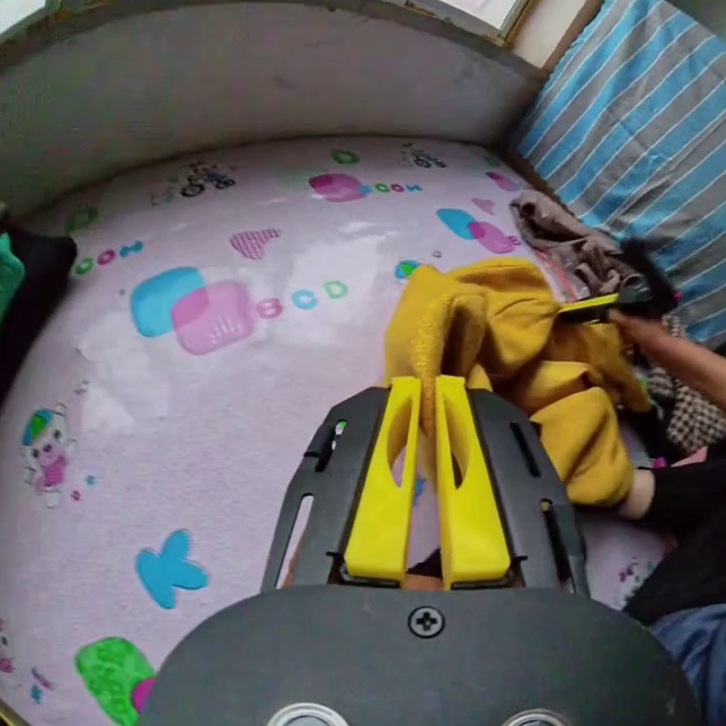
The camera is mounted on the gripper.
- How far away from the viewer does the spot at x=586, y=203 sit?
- 84.7 centimeters.
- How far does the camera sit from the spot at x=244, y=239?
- 56.3 centimeters.
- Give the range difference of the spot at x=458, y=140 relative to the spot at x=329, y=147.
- 24.0 centimeters.
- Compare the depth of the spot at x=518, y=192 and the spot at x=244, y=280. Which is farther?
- The spot at x=518, y=192.
